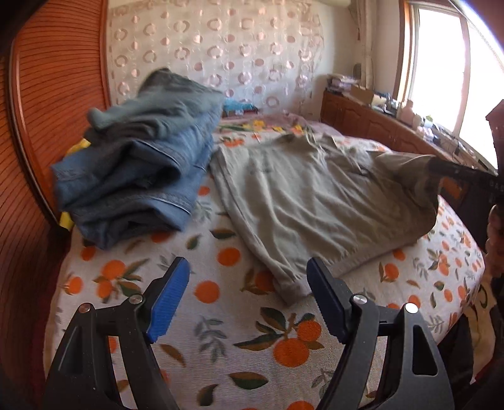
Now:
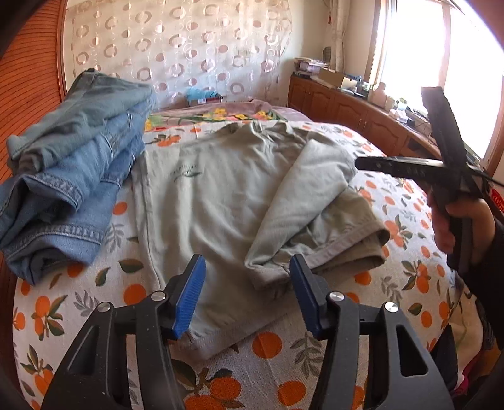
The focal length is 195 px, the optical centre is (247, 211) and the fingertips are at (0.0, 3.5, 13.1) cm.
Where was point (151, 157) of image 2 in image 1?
[227, 153]
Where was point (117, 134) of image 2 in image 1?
[205, 127]
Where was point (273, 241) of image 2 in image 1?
[341, 222]
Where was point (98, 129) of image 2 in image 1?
[194, 119]
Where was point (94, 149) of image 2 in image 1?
[192, 134]
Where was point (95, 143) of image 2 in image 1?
[193, 130]
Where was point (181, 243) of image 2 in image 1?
[272, 216]
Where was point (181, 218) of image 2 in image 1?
[266, 199]
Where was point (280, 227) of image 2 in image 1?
[345, 213]
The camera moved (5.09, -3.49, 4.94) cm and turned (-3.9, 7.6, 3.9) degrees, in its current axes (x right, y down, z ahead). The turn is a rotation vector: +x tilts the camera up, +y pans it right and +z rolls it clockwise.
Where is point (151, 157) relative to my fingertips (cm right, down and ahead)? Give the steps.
Same point in image 1: (227, 153)
Lens distortion: too large to triangulate
Estimated depth ≈ 23.1 cm
Right of the camera ≈ -12.8 cm
Down from the camera ≈ -7.1 cm
From the fingertips = (right, down, depth) - fingertips = (-12.8, -7.1, 23.1) - (0.0, 3.5, 13.1) = (-12.8, -10.6, 10.0) cm
Would the fingertips close on that exact spot? no
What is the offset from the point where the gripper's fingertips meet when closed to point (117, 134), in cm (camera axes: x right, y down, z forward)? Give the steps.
Same point in image 1: (205, 127)
Lens distortion: too large to triangulate
Estimated depth ≈ 16.9 cm
Right of the camera ≈ -14.3 cm
Down from the camera ≈ -8.5 cm
From the fingertips = (right, down, depth) - fingertips = (-14.3, -8.5, 16.9) - (0.0, 3.5, 13.1) = (-14.3, -12.0, 3.8) cm
Would the fingertips close on that exact spot? no
